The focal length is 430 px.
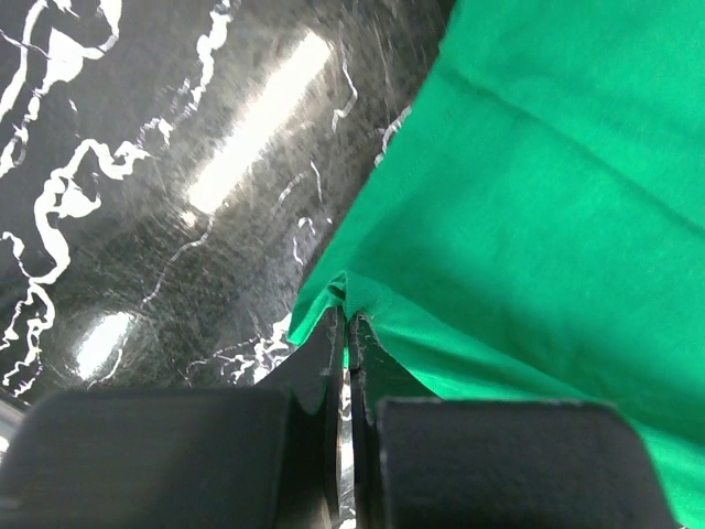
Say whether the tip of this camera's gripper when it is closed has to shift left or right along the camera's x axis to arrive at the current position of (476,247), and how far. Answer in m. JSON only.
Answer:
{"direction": "right", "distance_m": 0.055}

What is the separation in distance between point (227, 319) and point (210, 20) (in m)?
0.134

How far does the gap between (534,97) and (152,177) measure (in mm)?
162

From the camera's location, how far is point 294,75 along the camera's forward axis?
16.7 centimetres

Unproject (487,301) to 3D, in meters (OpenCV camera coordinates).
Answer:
(0.060, 0.015, 0.194)

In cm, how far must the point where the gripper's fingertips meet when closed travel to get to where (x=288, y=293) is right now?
6.8

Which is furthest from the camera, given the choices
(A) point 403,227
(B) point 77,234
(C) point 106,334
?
(C) point 106,334

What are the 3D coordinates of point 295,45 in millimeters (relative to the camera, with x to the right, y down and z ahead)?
(-22, -85, 163)

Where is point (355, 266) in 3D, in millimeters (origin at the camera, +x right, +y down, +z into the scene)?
(0, -1, 194)

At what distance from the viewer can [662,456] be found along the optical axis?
0.103 feet

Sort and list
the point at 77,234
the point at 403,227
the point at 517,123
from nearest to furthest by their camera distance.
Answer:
the point at 517,123, the point at 403,227, the point at 77,234

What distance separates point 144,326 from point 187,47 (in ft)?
0.456

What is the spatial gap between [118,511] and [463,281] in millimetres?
175

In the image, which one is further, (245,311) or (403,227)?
(245,311)

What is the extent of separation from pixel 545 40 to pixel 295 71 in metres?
0.092

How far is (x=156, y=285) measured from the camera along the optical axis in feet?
0.703

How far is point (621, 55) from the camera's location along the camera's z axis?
0.150 m

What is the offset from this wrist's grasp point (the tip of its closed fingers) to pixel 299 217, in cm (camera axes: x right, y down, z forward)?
(-2.3, -4.2, 4.3)

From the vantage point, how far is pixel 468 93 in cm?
16.0

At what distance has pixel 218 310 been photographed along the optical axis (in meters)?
0.217

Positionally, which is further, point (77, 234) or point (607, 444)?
point (77, 234)

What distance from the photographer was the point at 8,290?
0.223 m

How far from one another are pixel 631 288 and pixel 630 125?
0.073 meters

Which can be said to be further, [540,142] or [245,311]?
[245,311]

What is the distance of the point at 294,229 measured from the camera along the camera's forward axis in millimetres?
195

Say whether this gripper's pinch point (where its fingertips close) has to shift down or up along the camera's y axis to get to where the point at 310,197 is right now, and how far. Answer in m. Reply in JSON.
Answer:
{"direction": "up", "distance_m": 0.050}

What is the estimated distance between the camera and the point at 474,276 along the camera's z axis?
19.0 cm
